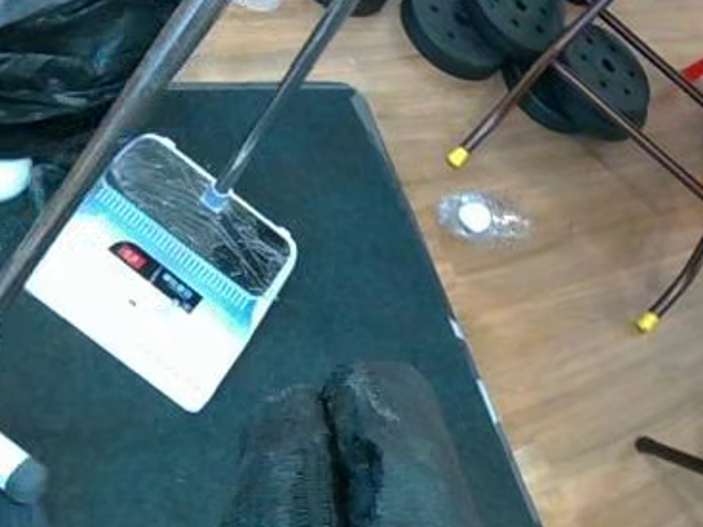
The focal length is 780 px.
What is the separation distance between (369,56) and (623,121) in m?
0.406

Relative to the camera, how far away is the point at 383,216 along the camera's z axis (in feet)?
3.482

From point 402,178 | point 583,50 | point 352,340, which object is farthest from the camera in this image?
point 583,50

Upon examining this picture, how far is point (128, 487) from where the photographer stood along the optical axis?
738 mm

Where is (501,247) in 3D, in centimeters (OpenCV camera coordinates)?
(22.0, -2.4, 116.1)

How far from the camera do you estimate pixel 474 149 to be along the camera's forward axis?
4.031 ft

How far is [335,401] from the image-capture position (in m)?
0.090

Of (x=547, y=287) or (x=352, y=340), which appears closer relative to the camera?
(x=352, y=340)

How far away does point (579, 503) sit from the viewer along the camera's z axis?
1027 mm

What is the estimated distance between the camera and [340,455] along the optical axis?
0.080 meters

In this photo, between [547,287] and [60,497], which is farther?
[547,287]

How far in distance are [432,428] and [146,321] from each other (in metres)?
0.766

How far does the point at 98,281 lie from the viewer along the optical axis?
805 mm

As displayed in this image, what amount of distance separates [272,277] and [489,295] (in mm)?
386

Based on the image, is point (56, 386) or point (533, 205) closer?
point (56, 386)

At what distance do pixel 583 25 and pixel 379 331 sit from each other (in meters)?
0.588

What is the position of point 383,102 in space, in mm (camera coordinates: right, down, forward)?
(46, -243, 1172)

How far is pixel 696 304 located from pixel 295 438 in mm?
1380

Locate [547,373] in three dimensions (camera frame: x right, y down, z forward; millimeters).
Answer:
(272, 154, 1097)

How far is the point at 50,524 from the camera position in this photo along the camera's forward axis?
0.686 meters

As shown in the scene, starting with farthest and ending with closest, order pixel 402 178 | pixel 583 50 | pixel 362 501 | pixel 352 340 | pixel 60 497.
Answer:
pixel 583 50 → pixel 402 178 → pixel 352 340 → pixel 60 497 → pixel 362 501

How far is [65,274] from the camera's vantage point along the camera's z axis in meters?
0.792

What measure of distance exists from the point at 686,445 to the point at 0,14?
3.521 ft
